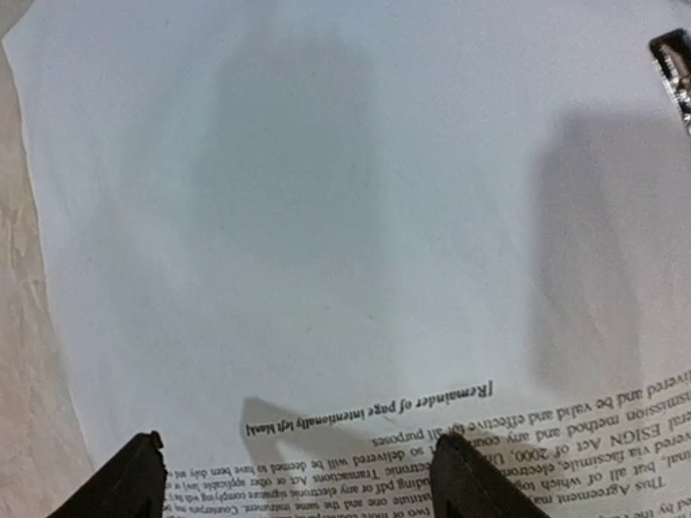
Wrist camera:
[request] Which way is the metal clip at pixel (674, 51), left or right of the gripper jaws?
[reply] Right.
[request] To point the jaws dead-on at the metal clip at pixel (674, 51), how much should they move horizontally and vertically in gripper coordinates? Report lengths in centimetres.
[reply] Right by 7.6cm; up by 9.0cm.
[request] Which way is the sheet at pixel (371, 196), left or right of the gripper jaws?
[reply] Right.
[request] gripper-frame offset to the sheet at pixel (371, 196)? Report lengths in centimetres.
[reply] Right by 1.6cm; up by 4.9cm; forward by 3.3cm.
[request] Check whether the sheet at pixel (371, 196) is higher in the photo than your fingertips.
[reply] Yes.
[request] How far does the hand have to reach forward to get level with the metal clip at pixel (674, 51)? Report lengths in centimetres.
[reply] About 1.3cm.
